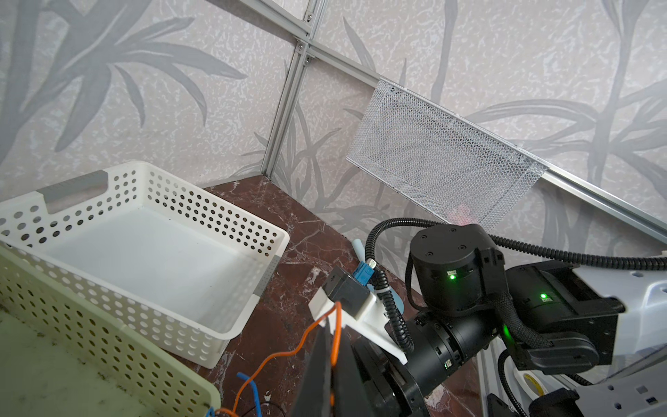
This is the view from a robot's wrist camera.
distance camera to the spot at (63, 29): 29 cm
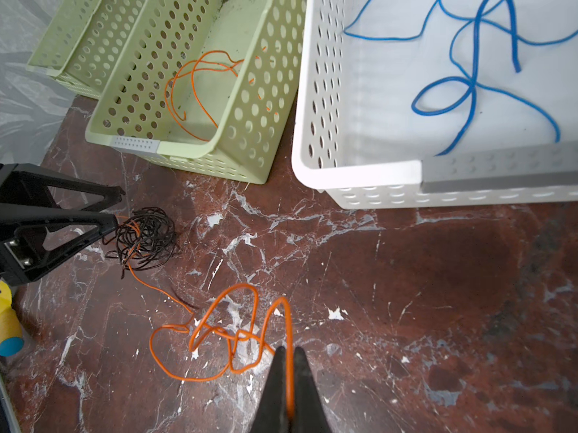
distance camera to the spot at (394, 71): 22 cm
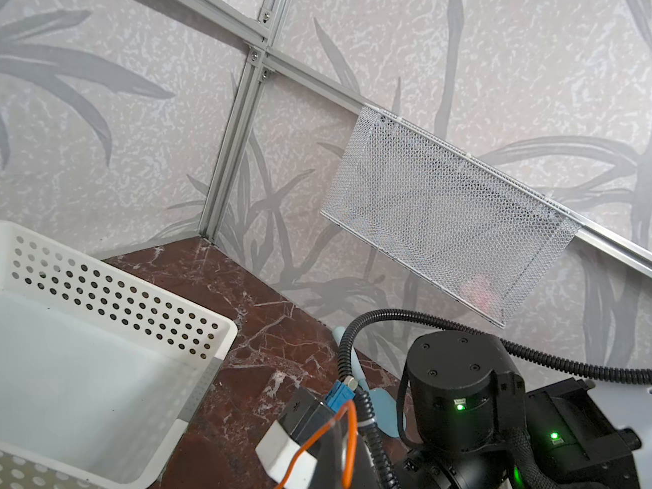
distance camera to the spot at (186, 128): 63 cm
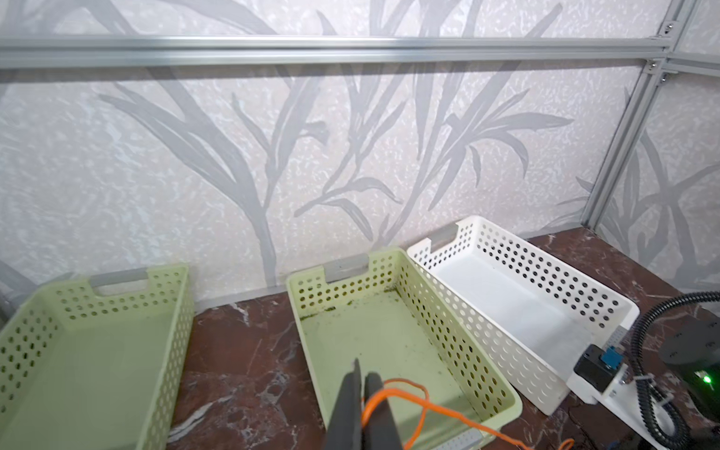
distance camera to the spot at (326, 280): 54 cm
